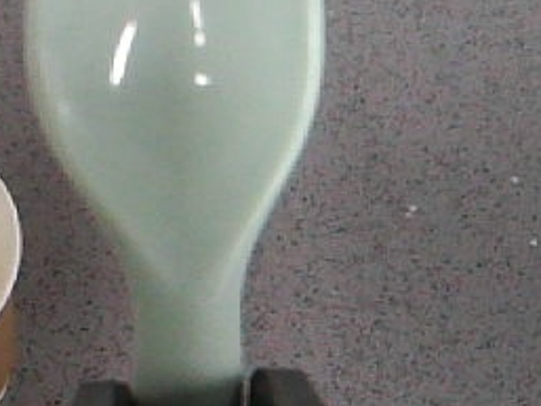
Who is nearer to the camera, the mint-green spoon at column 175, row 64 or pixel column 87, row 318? The mint-green spoon at column 175, row 64.
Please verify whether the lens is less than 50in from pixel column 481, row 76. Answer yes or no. Yes.
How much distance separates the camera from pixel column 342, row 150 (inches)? Approximately 20.1in.
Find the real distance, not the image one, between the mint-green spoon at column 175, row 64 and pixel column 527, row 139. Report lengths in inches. Approximately 16.9in.
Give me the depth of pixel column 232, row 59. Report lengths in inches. Approximately 4.8in.
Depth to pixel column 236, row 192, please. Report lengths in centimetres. Approximately 11.8cm.
